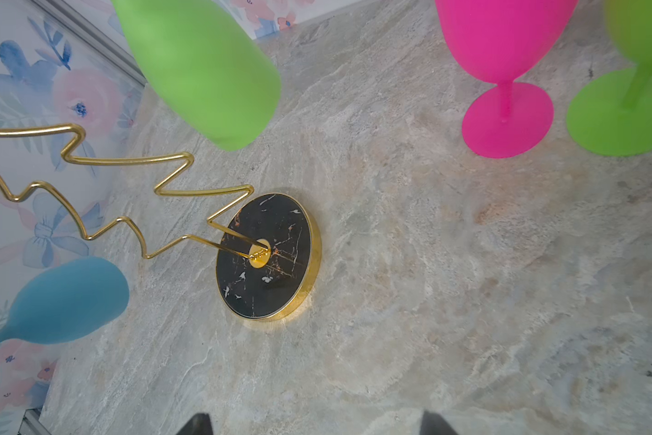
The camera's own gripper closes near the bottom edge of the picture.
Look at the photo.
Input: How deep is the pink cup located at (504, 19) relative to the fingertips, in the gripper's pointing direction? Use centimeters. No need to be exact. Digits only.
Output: 15
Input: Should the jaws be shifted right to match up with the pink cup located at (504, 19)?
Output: yes
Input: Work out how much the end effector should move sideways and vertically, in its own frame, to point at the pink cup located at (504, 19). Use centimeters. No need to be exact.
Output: 11 to the right, then 12 up
